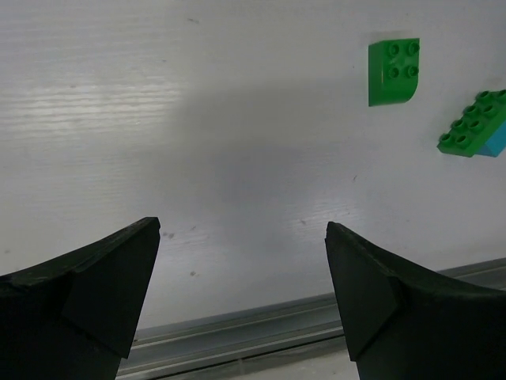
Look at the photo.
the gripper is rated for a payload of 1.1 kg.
Operator: How long is a straight line from the fingertips to the metal rail near (x=238, y=328)? A rough figure will do.
Robot: 18 centimetres.
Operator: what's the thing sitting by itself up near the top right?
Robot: it's a green toy building brick with studs on top.
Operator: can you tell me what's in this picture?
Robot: a gripper's two dark fingers are over a pale, shiny tabletop with a few toy building bricks off to the right and a metal rail along the bottom.
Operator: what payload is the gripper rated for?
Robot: 1.1 kg
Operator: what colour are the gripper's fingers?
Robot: the gripper's fingers are black.
